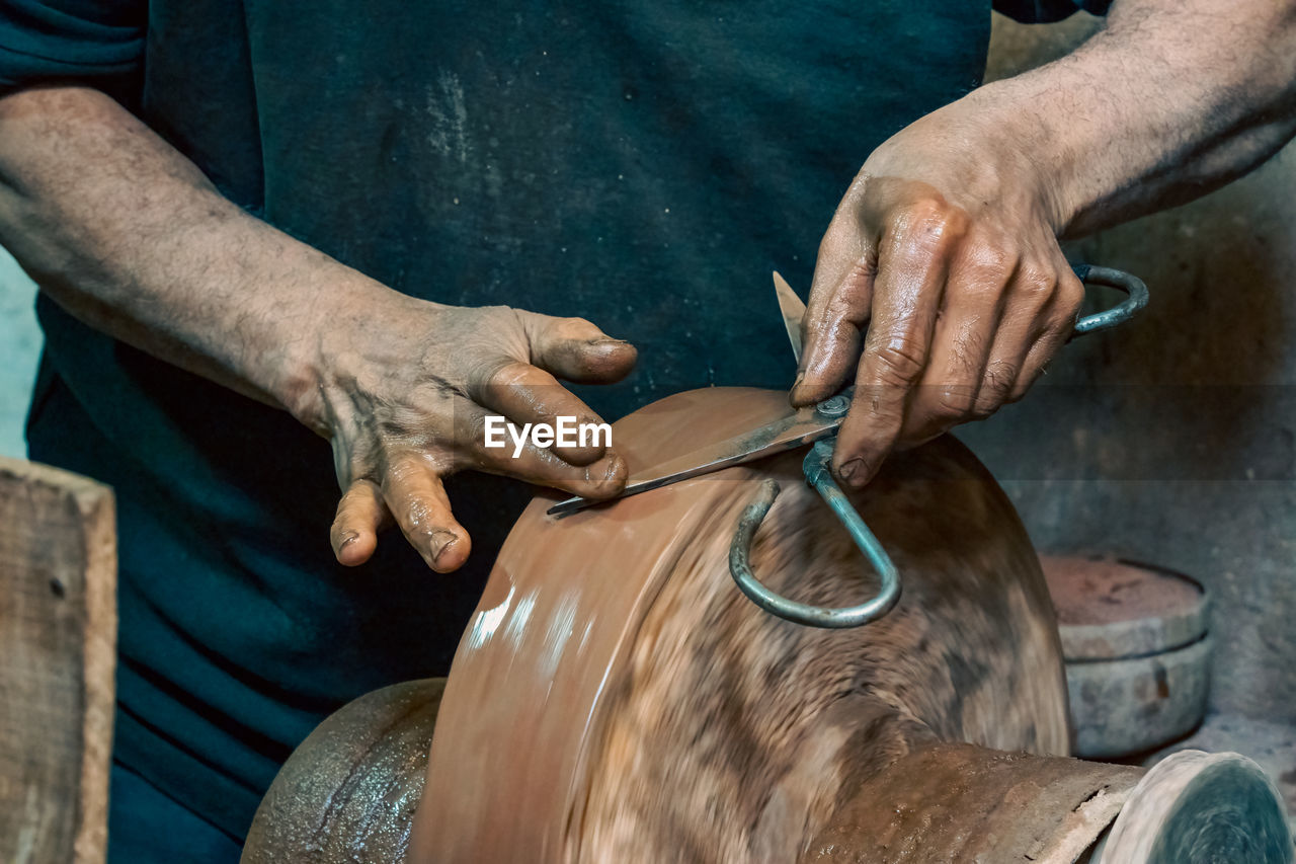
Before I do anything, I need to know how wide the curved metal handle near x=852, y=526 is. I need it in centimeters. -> 6.7
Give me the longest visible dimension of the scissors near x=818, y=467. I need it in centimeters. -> 25.8
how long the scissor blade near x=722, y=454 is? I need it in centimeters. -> 12.6
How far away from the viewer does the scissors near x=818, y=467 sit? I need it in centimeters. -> 71.4
